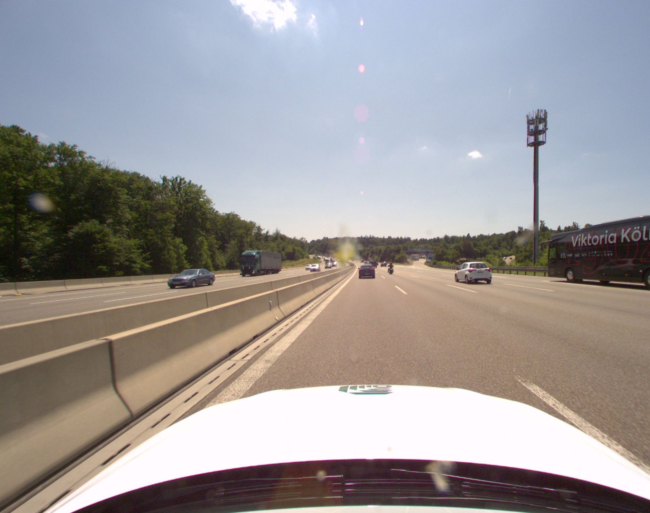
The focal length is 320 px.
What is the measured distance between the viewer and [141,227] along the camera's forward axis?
70141 mm

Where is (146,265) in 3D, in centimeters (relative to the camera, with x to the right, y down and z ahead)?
(-3299, 173, 6535)

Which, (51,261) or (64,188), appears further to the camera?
(64,188)

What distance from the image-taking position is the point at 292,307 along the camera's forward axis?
10616mm

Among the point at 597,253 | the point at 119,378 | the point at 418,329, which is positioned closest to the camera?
the point at 119,378

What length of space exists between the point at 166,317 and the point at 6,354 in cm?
309

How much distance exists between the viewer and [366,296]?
16009 mm

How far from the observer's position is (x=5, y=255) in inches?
2562

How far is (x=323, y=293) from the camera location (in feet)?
58.1

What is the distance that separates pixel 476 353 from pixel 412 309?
214 inches

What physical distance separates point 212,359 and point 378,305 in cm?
802

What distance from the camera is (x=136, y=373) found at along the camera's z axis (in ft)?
12.3

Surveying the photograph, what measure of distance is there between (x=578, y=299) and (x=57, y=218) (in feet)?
243

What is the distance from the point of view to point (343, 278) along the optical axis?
34054 mm

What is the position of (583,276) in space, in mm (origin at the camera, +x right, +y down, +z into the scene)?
(16149, 1202, 18480)

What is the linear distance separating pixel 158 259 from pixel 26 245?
21419 mm

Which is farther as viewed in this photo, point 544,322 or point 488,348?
point 544,322

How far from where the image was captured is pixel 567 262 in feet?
64.9

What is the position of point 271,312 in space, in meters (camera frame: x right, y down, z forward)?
(-1.33, 1.44, 8.62)

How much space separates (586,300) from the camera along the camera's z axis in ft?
36.9

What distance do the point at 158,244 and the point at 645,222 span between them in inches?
2867

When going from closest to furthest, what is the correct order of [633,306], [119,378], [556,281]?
[119,378] → [633,306] → [556,281]

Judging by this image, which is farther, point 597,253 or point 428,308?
point 597,253
